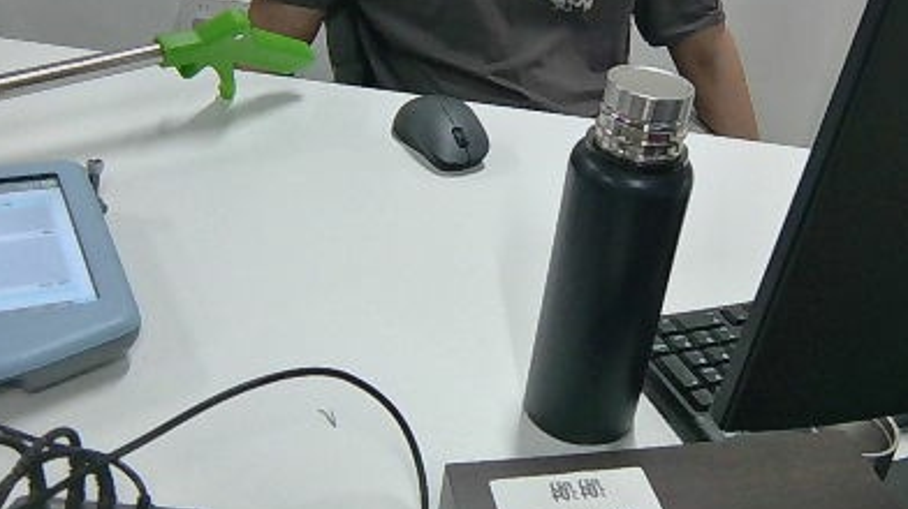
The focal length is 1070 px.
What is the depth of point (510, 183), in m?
0.92
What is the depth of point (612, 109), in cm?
57.0
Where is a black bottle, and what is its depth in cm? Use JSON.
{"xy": [626, 195], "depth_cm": 57.0}
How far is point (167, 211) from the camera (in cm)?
78.5
